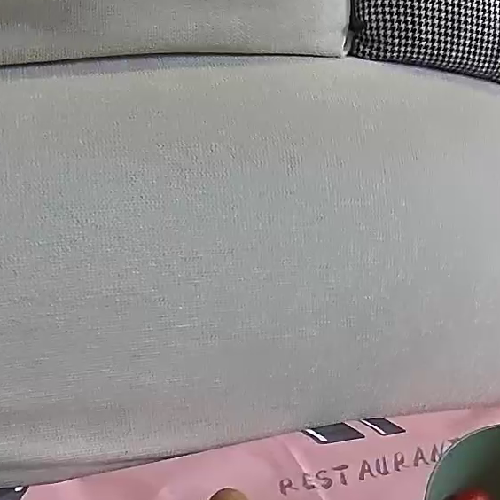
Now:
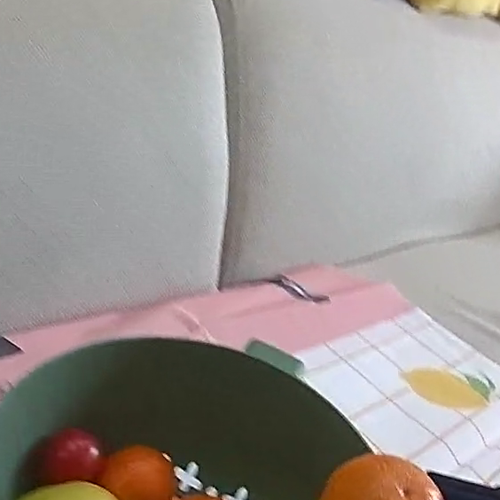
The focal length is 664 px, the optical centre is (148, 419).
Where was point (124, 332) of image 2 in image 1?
[479, 423]
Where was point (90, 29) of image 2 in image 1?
[462, 168]
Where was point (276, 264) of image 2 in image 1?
out of view
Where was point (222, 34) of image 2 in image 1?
out of view
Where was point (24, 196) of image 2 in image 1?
[413, 303]
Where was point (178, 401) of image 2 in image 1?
out of view
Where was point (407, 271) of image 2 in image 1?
out of view
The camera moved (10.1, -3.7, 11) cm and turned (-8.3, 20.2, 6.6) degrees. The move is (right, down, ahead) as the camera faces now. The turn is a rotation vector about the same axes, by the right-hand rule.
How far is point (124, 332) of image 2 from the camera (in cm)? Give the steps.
Same point in image 1: (479, 423)
Lens distortion: too large to triangulate
Depth by eye ≈ 47.6 cm
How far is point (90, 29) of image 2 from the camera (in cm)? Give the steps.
Same point in image 1: (462, 168)
Lens distortion: too large to triangulate
Depth by eye ≈ 41.2 cm
